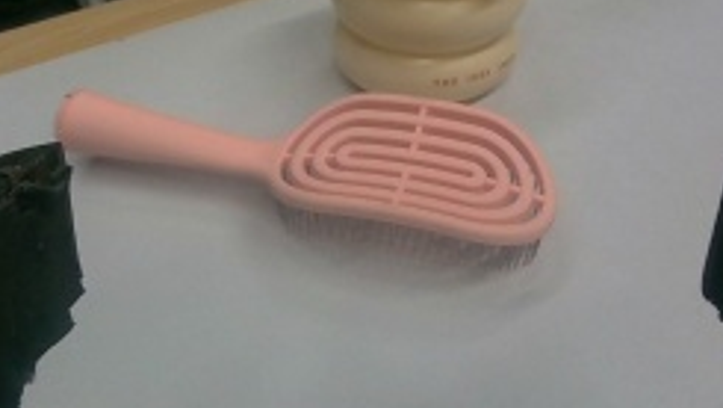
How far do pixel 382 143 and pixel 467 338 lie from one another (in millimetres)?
86

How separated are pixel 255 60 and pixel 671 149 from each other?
0.230 m

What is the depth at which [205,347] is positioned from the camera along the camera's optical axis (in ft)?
0.785

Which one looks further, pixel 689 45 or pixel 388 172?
pixel 689 45

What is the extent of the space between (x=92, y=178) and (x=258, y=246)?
3.78 inches

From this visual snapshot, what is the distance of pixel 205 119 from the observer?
33.5 cm

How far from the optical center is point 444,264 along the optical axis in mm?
266

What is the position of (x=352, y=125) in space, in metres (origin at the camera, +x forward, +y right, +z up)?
(0.282, -0.004, 0.035)

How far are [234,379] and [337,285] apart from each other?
0.179 ft

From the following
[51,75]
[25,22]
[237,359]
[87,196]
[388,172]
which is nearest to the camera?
[237,359]

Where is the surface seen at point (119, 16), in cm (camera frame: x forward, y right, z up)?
(45.9, -18.1, 14.0)

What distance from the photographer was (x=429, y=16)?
0.977 feet

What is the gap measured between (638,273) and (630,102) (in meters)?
0.118

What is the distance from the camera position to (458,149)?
0.266 metres

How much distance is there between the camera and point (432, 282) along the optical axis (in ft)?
0.853

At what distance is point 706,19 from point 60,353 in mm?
407

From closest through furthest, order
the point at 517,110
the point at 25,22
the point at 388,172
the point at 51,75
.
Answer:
the point at 388,172
the point at 517,110
the point at 51,75
the point at 25,22

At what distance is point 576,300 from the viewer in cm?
25.4

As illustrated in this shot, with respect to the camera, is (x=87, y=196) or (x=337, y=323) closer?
(x=337, y=323)

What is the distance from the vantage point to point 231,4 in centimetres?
46.7

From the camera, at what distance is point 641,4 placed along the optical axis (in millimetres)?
417

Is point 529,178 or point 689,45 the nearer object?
point 529,178

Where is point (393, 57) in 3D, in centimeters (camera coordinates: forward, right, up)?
(31.9, 1.6, 7.4)
